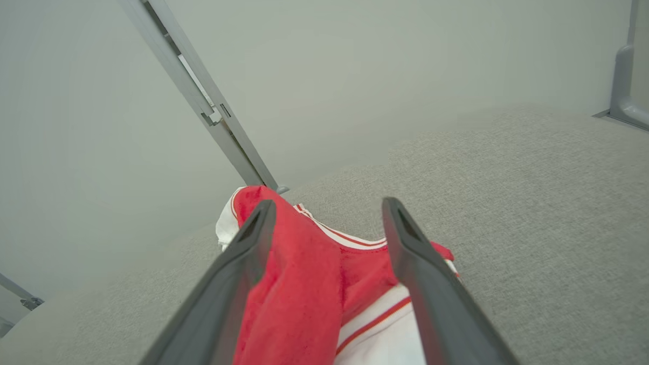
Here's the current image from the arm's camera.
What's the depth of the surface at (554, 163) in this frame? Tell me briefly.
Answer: Estimated at 26.2 centimetres.
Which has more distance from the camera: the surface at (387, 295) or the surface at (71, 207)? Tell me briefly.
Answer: the surface at (71, 207)
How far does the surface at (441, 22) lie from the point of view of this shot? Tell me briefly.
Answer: I'd say 57.4 centimetres.
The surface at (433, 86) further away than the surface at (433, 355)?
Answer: Yes
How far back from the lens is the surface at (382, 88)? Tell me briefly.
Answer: Approximately 63.5 centimetres.
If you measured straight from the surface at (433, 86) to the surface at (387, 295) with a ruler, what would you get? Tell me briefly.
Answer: That's roughly 59.5 centimetres.
